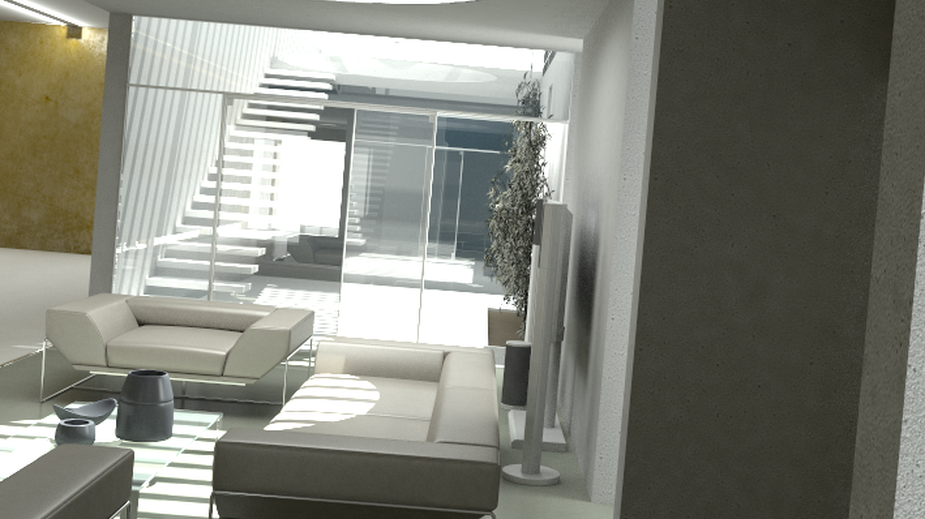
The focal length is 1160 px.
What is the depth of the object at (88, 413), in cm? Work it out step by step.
Endpoints: (54, 412), (116, 406)
Actual size ≈ 30.6 cm
Apparent size = √((116 − 54)² + (412 − 406)²) = 62 px
Distance from the camera = focal length × actual size / apparent size = 1160 × 30.6 / 62 = 572.5 cm
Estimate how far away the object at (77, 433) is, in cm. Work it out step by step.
Endpoints: (55, 431), (95, 431)
Actual size ≈ 18.3 cm
Apparent size = 95 − 55 = 40 px
Distance from the camera = focal length × actual size / apparent size = 1160 × 18.3 / 40 = 530.7 cm
